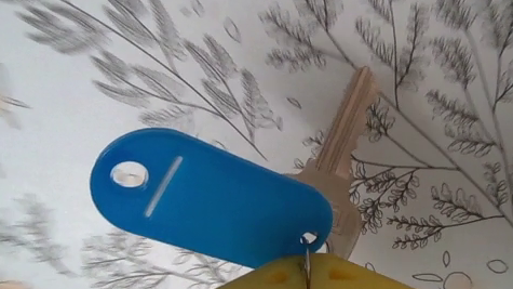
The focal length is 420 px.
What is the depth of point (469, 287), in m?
0.133
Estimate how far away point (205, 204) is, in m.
0.087
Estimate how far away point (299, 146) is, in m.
0.132
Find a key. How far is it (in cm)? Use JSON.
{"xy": [327, 173], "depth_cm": 12.9}
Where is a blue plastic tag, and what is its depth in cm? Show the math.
Location: (205, 200)
Edges: (194, 250), (227, 152)
Apparent size = √((227 − 194)² + (250 − 152)²) = 103 px
Real size ≈ 2.3 cm
Distance from the camera = focal length × real size ÷ apparent size = 420 × 2.3 ÷ 103 = 9.4 cm
